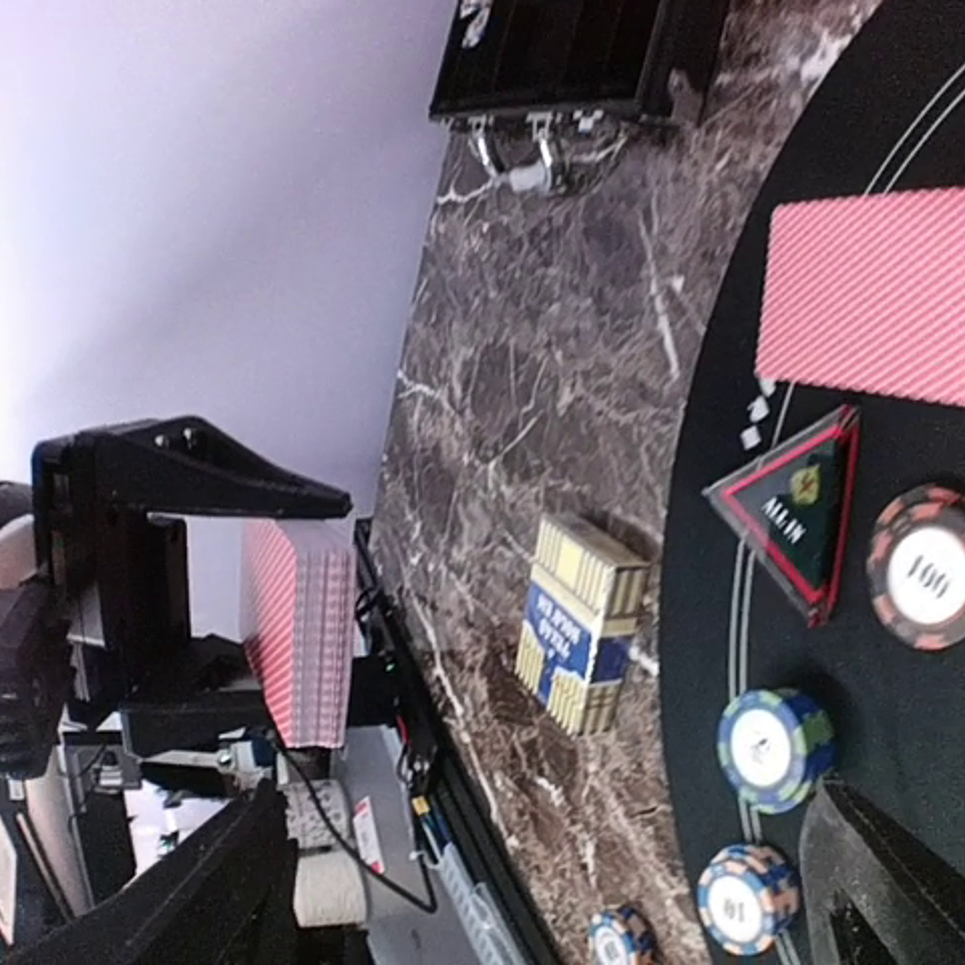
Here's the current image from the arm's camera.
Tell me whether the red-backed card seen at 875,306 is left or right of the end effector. right
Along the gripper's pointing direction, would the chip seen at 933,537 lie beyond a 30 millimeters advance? yes
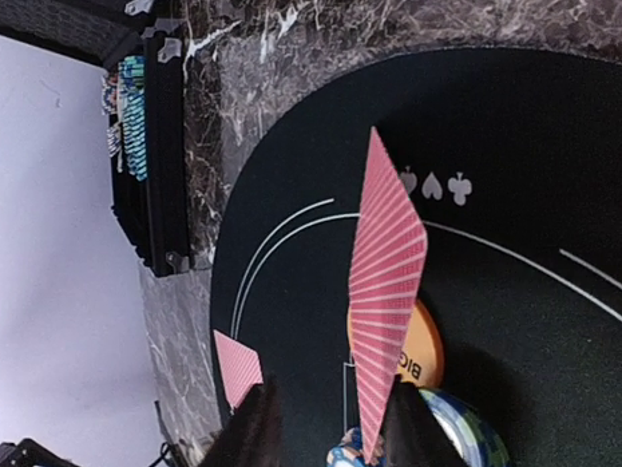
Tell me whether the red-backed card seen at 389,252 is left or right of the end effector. right
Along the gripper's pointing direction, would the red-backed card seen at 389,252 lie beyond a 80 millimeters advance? no
